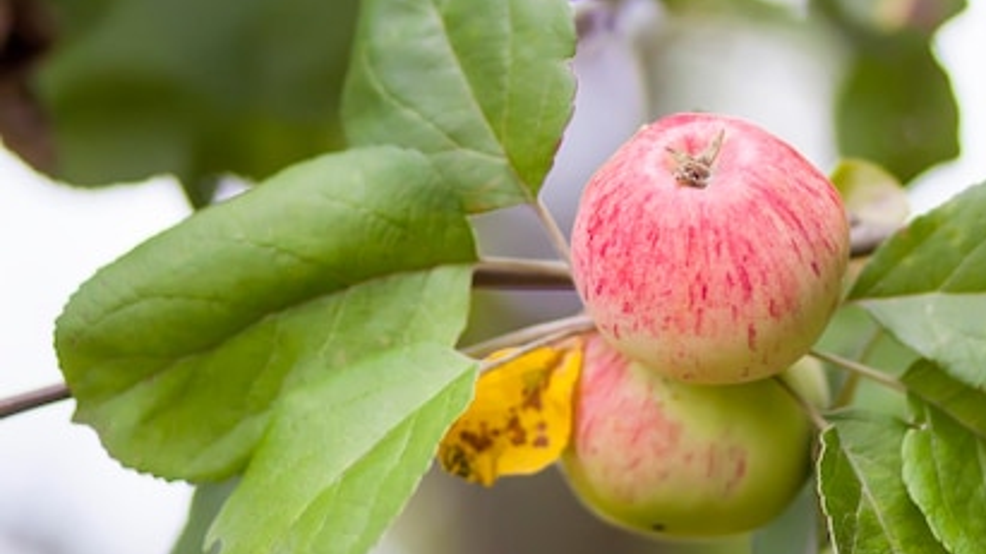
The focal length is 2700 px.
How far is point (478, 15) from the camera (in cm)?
62.2
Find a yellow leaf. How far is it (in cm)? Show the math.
Pixel: (514, 416)
Opposite edges: (459, 476), (579, 348)
Apparent span = sqrt((579 - 459)^2 + (476 - 348)^2) = 175 px
True span ≈ 4.0 cm
Depth = focal length * true span / apparent span = 2700 * 4.0 / 175 = 61.7 cm
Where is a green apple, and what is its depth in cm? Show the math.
Pixel: (687, 447)
Opposite edges: (572, 444), (809, 452)
Apparent span = sqrt((809 - 572)^2 + (452 - 444)^2) = 237 px
True span ≈ 5.4 cm
Depth = focal length * true span / apparent span = 2700 * 5.4 / 237 = 61.5 cm
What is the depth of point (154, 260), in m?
0.59
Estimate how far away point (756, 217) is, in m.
0.57
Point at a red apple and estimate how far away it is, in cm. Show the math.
Pixel: (711, 250)
Opposite edges: (586, 185), (831, 312)
Apparent span = sqrt((831 - 586)^2 + (312 - 185)^2) = 276 px
True span ≈ 5.9 cm
Depth = focal length * true span / apparent span = 2700 * 5.9 / 276 = 57.7 cm
